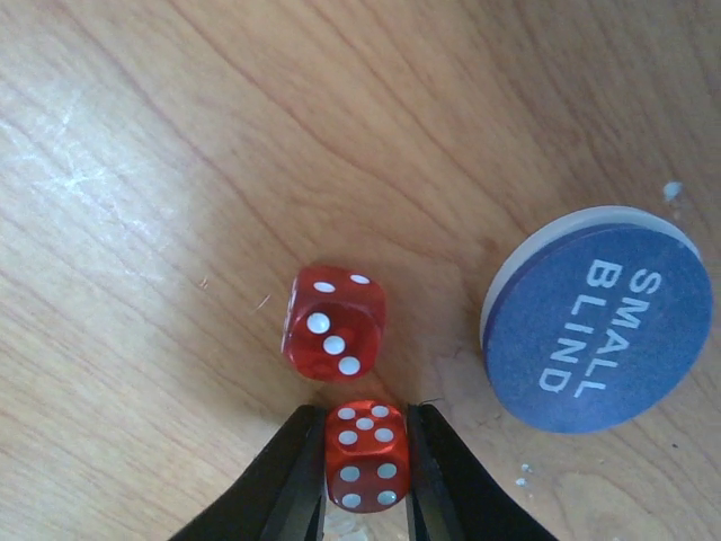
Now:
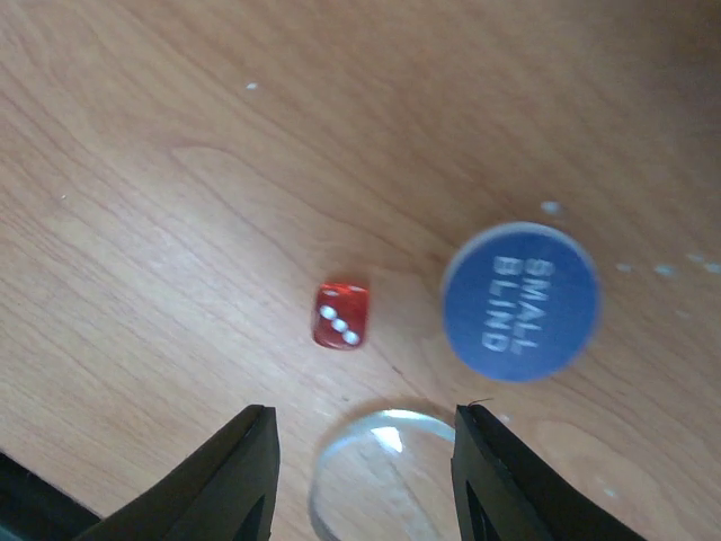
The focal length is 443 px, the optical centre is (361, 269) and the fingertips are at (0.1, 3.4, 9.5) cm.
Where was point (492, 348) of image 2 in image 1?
[546, 388]
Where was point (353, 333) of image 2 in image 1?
[354, 358]
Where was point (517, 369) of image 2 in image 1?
[570, 417]
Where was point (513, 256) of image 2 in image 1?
[614, 261]
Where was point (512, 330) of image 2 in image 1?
[579, 366]
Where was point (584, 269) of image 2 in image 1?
[704, 293]
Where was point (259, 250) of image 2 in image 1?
[201, 192]
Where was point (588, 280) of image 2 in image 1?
[705, 307]
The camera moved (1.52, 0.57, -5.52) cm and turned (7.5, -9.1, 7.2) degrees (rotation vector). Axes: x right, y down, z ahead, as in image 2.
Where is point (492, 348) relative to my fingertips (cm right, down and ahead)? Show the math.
In image 1: (546, 388)
Lens distortion: small
Without the rotation = (546, 388) rotated by (-7.5, 9.1, -7.2) degrees = (666, 434)
Parallax in x = 666 - 492 = 174 px
Pixels from centre = 666 - 361 = 305 px
Depth = (focal length * move right - pixels from centre * move ahead) / parallax = (443 * 1.52 - 305 * (-5.52)) / 174 = (673.36 - (-1683.6)) / 174 = 2356.96 / 174 = 13.5 cm
Right of the camera = (x - centre x) * depth / focal length = (492 - 361) * 13.5 / 443 = 4.0 cm
Down from the camera = (y - centre y) * depth / focal length = (348 - 269) * 13.5 / 443 = 2.4 cm
From the fingertips = (right, down, depth) - fingertips = (4.0, 2.4, 13.5) - (0.1, 3.4, 9.5) = (3.9, -1.0, 4.0) cm
Is that point where the fingertips would close? no
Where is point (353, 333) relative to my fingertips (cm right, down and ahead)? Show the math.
In image 1: (354, 358)
Lens distortion: small
Without the rotation = (354, 358) rotated by (-7.5, 9.1, -7.2) degrees = (441, 417)
Parallax in x = 441 - 353 = 88 px
Pixels from centre = 441 - 361 = 80 px
Depth = (focal length * move right - pixels from centre * move ahead) / parallax = (443 * 1.52 - 80 * (-5.52)) / 88 = (673.36 - (-441.6)) / 88 = 1114.96 / 88 = 12.7 cm
Right of the camera = (x - centre x) * depth / focal length = (353 - 361) * 12.7 / 443 = -0.2 cm
Down from the camera = (y - centre y) * depth / focal length = (333 - 269) * 12.7 / 443 = 1.8 cm
From the fingertips = (right, down, depth) - fingertips = (-0.2, 1.8, 12.7) - (0.1, 3.4, 9.5) = (-0.3, -1.6, 3.2) cm
Is that point where the fingertips would close? no
